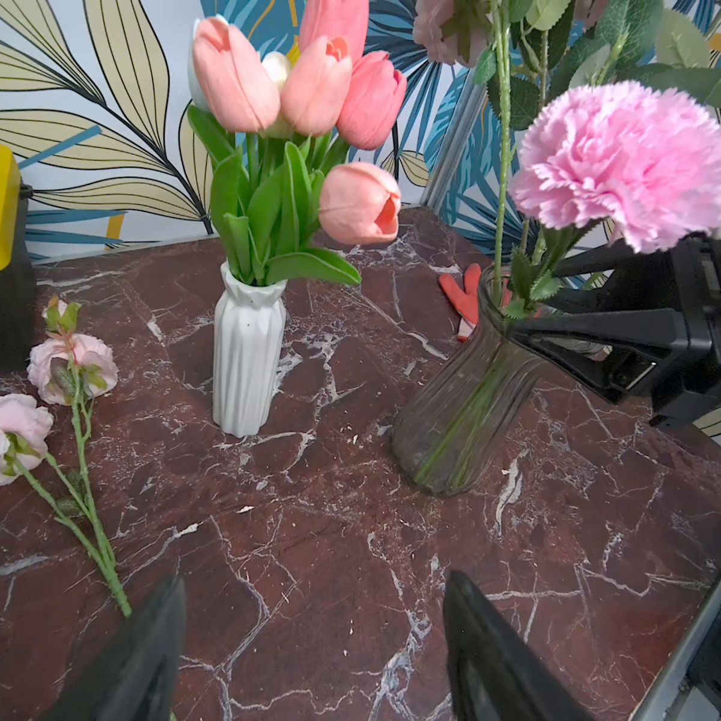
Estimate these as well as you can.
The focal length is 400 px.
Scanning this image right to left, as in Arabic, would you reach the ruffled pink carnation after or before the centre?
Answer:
Before
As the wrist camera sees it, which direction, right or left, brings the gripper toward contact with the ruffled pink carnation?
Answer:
Right
